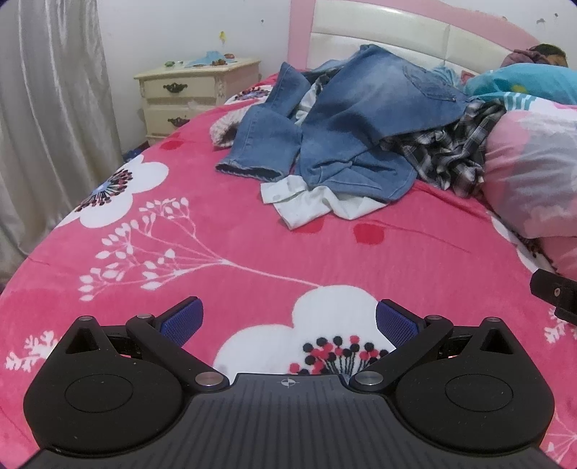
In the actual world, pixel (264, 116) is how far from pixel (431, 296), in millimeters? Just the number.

348

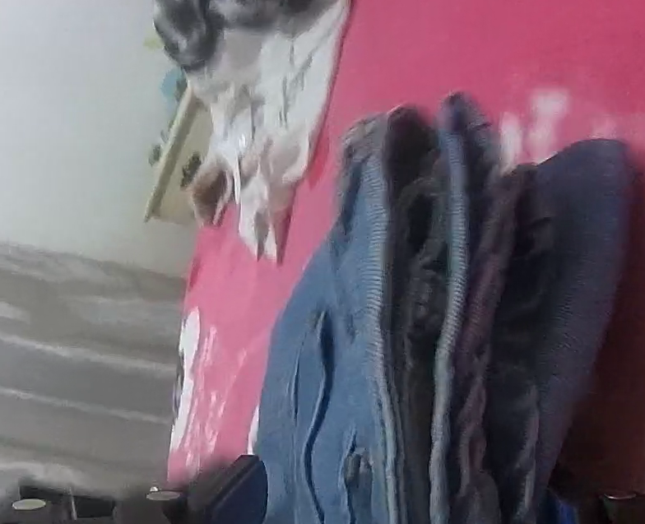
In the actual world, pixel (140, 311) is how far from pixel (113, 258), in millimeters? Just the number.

228

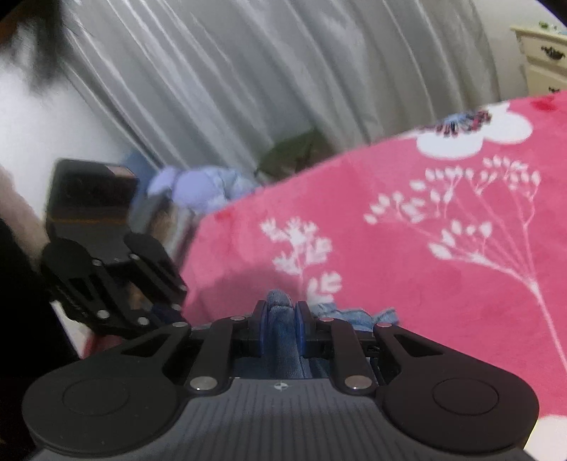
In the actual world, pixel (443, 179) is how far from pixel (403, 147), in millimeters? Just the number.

110

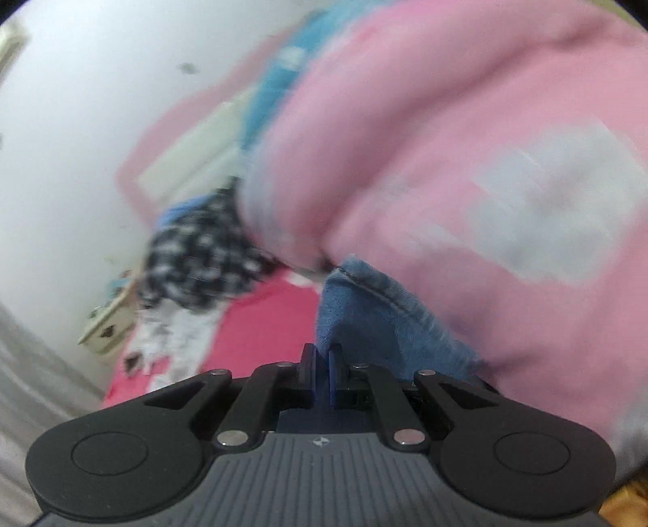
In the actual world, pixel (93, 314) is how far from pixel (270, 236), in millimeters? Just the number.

1669

